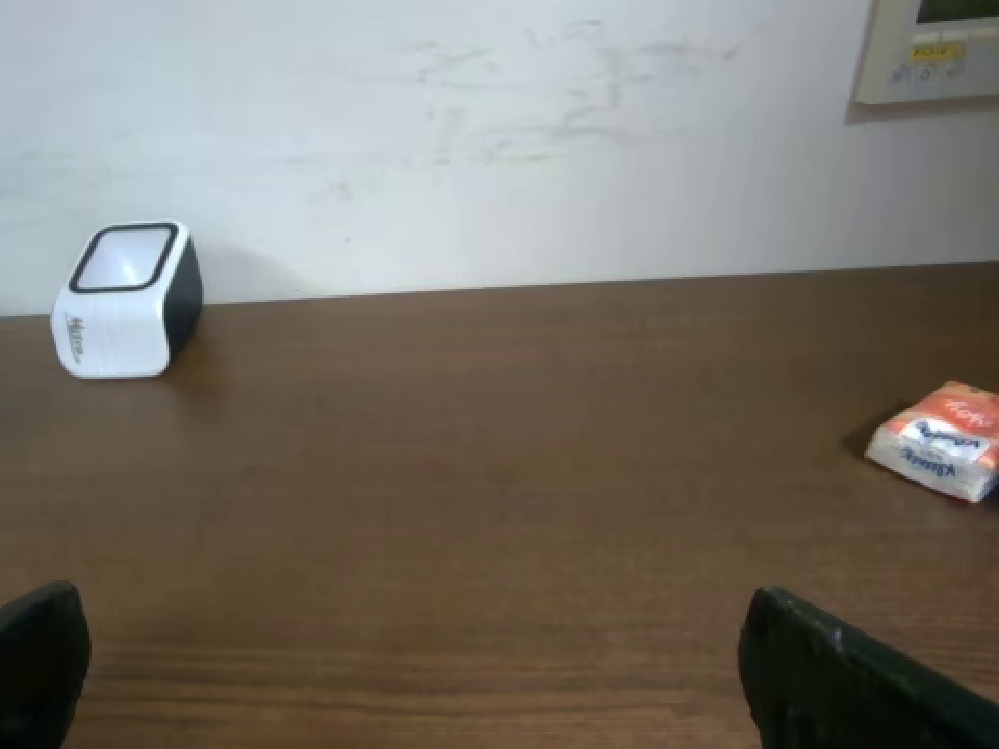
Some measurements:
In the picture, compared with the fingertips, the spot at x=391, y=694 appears lower.
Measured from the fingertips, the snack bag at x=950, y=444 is 14.5 inches away.
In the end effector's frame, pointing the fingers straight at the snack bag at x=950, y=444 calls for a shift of 10.8 inches to the right and 4.1 inches down.
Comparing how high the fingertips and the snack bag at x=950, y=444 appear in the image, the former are lower.
